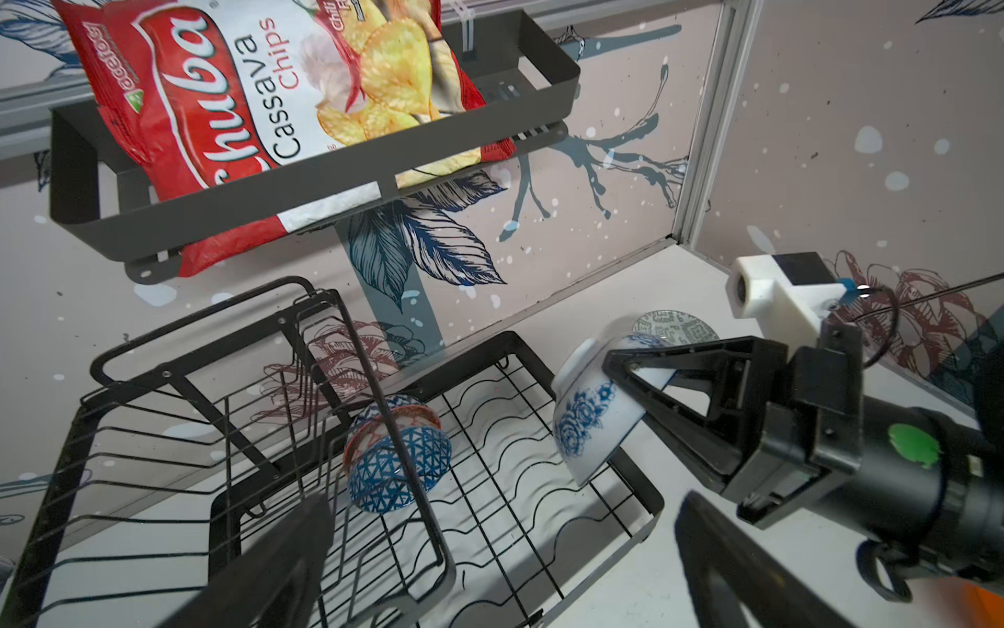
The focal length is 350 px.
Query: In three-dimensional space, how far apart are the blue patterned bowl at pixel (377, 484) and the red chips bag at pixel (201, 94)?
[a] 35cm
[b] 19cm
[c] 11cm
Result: a
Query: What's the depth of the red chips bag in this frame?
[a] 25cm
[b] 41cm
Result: a
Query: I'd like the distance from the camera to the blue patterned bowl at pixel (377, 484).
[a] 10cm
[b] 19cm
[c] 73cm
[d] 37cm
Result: d
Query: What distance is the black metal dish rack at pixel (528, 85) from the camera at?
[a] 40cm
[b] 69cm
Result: a
